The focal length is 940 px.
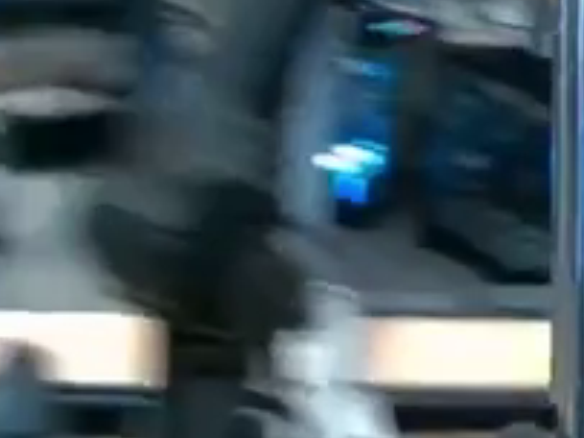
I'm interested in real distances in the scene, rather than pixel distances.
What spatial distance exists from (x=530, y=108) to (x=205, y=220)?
1.871m

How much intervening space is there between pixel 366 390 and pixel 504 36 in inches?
80.92

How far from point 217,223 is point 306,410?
0.126 m

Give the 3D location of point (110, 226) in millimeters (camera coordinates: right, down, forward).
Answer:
(-71, 4, 400)

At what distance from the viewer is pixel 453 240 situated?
2.309m

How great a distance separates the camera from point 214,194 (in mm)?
391

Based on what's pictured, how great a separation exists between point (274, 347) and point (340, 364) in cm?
8.3

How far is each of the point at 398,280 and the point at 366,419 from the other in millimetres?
1718

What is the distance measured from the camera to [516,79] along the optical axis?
2.234 metres

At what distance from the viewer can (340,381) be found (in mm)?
497

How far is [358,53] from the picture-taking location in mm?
2354

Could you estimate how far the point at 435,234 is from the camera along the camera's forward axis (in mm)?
2356

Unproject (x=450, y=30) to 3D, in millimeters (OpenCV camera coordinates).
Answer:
(404, -471, 2365)

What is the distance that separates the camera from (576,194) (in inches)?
3.46

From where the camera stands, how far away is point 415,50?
235.6 centimetres

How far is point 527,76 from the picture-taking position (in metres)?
2.236

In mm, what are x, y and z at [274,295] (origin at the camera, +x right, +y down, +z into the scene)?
(-6, 34, 416)
